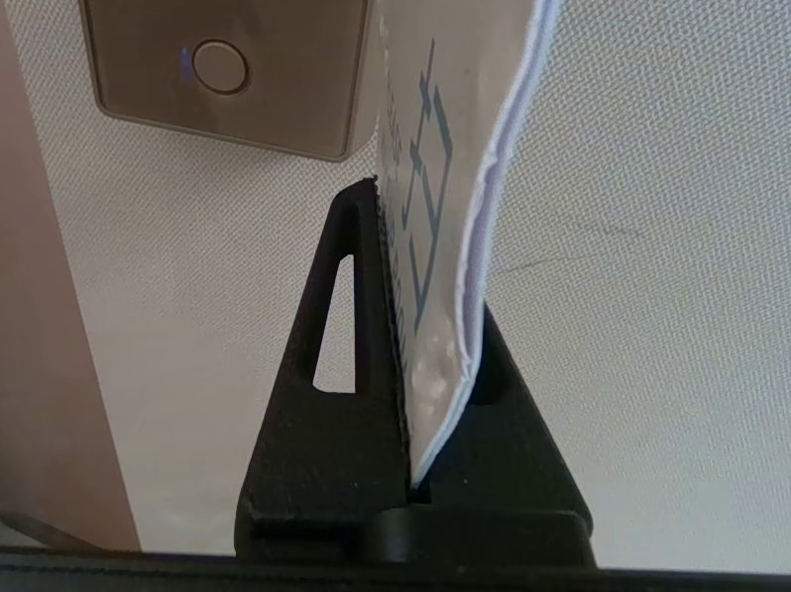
**Before the grasp: does the round button fit within a 30 mm grip aperture?**
yes

**depth from camera for the round button
Answer in mm. A rough figure will do. Digits only.**
161

